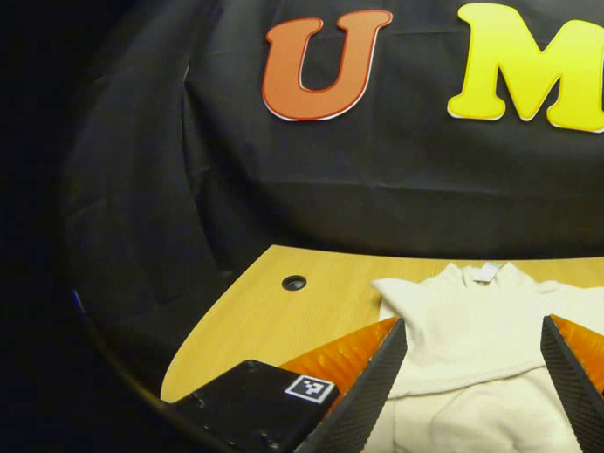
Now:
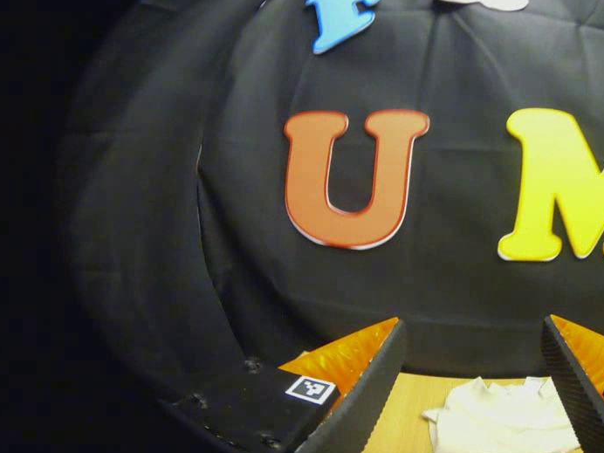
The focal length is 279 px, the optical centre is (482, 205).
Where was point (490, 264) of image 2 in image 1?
[443, 127]
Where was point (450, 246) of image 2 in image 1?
[407, 112]
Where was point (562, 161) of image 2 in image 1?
[506, 39]
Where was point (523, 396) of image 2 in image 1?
[477, 265]
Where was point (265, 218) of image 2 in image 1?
[248, 112]
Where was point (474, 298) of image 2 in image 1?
[428, 159]
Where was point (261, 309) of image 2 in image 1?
[240, 203]
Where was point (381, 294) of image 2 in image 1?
[347, 162]
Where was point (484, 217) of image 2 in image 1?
[436, 86]
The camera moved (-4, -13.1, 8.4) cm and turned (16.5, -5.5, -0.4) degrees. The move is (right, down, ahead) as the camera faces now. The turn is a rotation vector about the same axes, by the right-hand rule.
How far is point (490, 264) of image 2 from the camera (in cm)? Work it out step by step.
In image 1: (443, 127)
Lens distortion: too large to triangulate
Depth by eye ≈ 46.4 cm
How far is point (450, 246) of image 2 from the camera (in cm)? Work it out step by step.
In image 1: (407, 112)
Lens distortion: too large to triangulate
Depth by eye ≈ 46.0 cm
